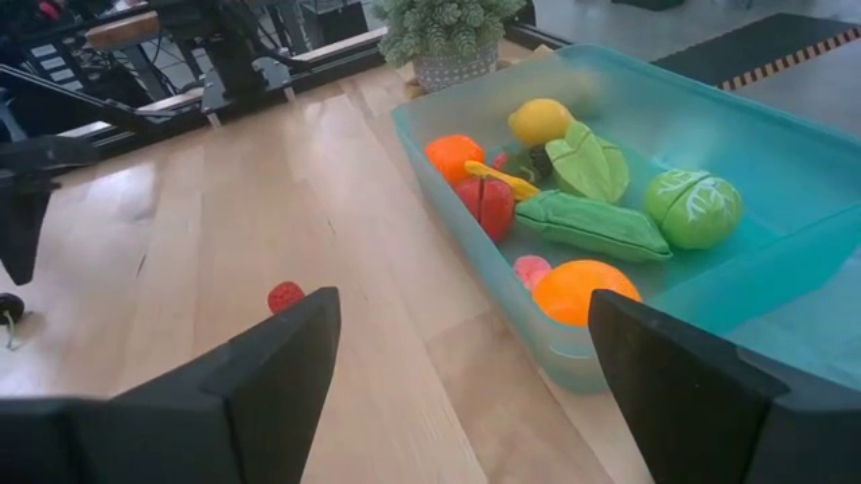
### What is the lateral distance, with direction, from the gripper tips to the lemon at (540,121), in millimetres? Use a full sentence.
To line the gripper up with the lemon at (540,121), it needs to move 80mm right.

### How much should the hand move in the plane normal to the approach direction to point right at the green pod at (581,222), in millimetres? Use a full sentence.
To line the gripper up with the green pod at (581,222) in its own frame, it should move 84mm right and 30mm down.

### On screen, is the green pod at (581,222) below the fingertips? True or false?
False.

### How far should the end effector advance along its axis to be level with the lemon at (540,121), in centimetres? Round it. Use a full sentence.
Counting only the direction the gripper points, the lemon at (540,121) is ahead of the jaw tips by 27cm.

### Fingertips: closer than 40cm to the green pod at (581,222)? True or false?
true

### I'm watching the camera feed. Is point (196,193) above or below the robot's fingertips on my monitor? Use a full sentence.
In the camera image, point (196,193) is above the robot's fingertips.

